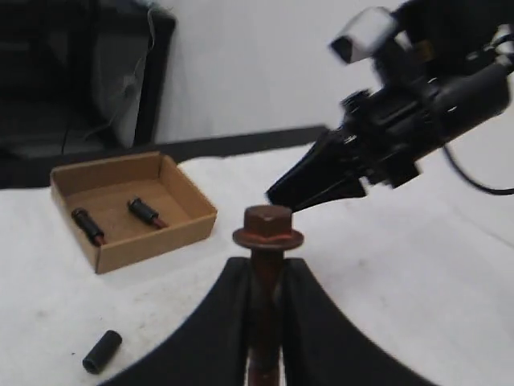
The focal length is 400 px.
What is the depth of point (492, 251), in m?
0.698
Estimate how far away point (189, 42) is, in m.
1.357
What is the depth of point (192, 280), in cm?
46.5
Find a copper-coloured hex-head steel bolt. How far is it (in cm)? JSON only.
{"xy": [268, 233], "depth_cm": 10.5}
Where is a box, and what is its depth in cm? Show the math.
Location: (99, 186)
Edge pixels: (68, 224), (192, 182)
Apparent size = √((192 - 68)² + (224 - 182)²) = 131 px
Real size ≈ 16.6 cm
Distance from the camera = focal length · real size / apparent size = 400 · 16.6 / 131 = 50.7 cm
